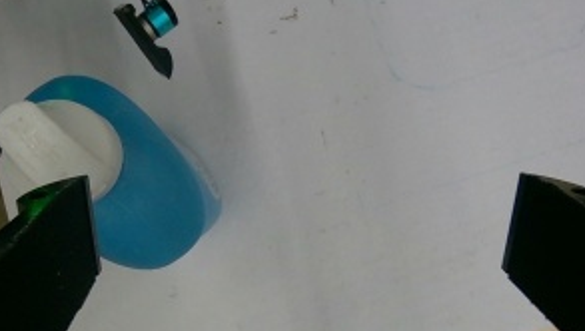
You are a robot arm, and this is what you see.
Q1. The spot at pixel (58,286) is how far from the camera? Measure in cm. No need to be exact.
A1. 7cm

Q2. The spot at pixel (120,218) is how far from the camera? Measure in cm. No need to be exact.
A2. 14cm

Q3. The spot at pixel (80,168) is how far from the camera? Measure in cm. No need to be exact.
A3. 12cm

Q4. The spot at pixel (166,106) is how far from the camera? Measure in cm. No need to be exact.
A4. 31cm

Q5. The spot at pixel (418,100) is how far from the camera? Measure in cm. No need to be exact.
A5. 34cm

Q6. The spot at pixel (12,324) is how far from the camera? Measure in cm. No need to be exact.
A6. 6cm

